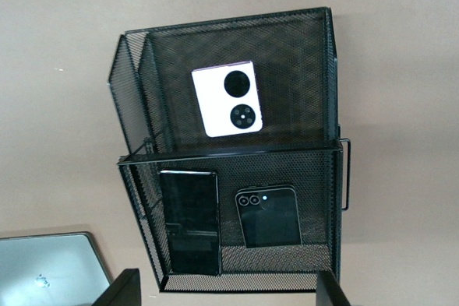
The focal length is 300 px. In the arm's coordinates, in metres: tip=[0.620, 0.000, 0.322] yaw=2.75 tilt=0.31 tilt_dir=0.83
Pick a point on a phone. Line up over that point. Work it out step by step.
Phone: at (189, 192)
Spot straight below the gripper: (264, 124)
Offset right in the picture: about -0.082 m
Offset up in the picture: about -0.050 m
Picture right, in the arm's axes = (cos(yaw), sin(yaw)) = (cos(2.75), sin(2.75)) = (-0.924, 0.382)
Picture up, in the arm's axes = (-sin(yaw), cos(yaw)) = (-0.382, -0.924)
Move = offset right * picture right + offset up * picture up = -0.082 * (-0.924, 0.382) + (-0.050) * (-0.382, -0.924) = (0.095, 0.015) m
New position = tip + move = (0.620, 0.000) + (0.095, 0.015) = (0.715, 0.015) m
Length of the move = sqrt(0.095^2 + 0.015^2) = 0.096 m
Lined up before the move (within 0.02 m)? 0.096 >= 0.02, so no
